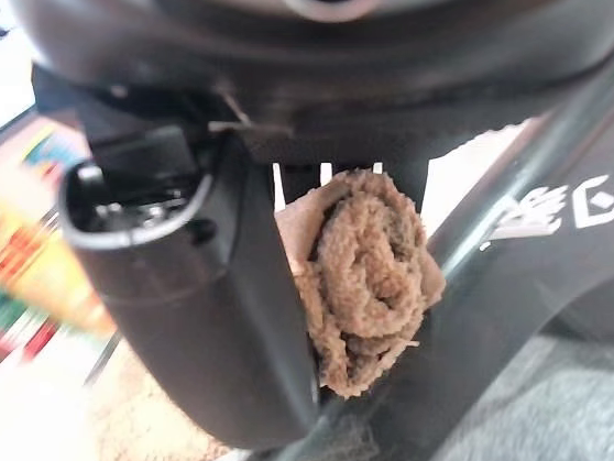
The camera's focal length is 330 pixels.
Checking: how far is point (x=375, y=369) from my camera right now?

approximately 8.2 cm

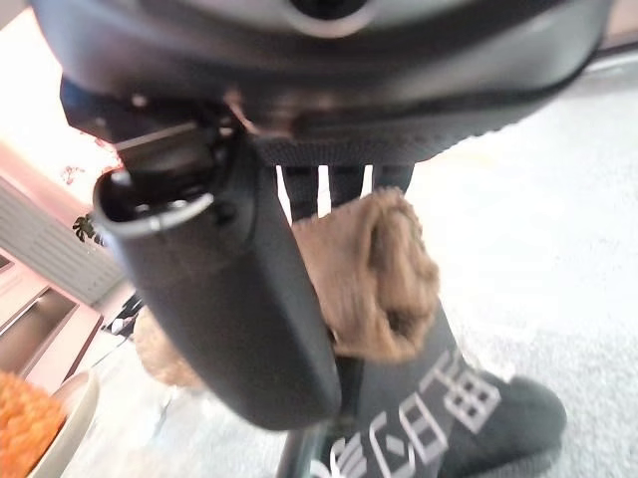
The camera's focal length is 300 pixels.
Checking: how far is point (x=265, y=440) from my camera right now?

approximately 56.9 cm

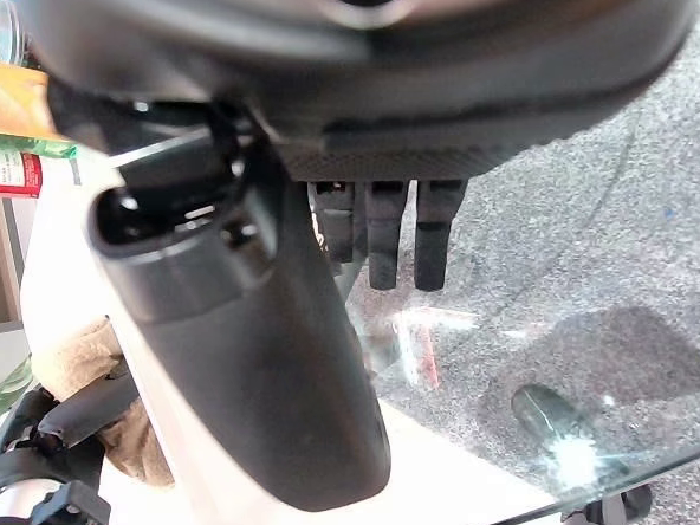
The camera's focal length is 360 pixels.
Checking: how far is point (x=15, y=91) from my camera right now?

approximately 36.2 cm

